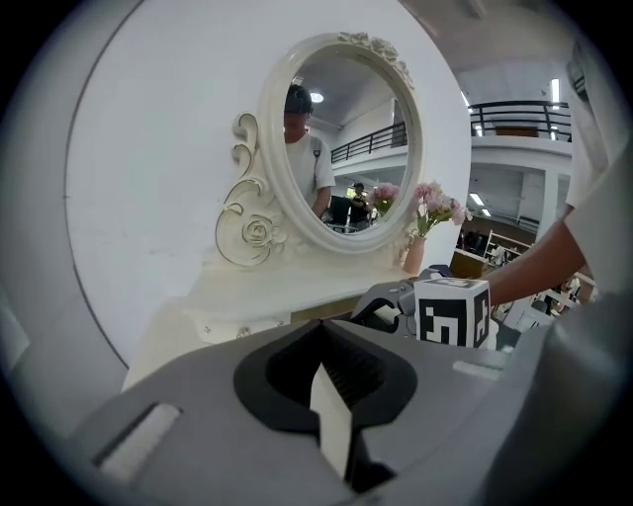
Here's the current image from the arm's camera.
How far off is pixel [273, 266] from whoever took this picture?
[1] 0.722 m
[2] 0.333 m
[3] 0.490 m

[2]

Pixel [440, 246] or pixel [419, 254], which one's closer?
[1] pixel [440, 246]
[2] pixel [419, 254]

[2]

What's the range from the camera to pixel [285, 262]?
[1] 0.344 m
[2] 0.622 m

[1]

Is the distance from the camera to pixel [406, 186] greater than the distance to pixel [342, 237]?
[1] No
[2] Yes

[2]

distance from camera to pixel [412, 129]?
[1] 0.395 m
[2] 0.580 m

[1]

how far apart pixel [406, 186] and pixel [412, 129]
[1] 0.215 m
[2] 0.360 m

[1]

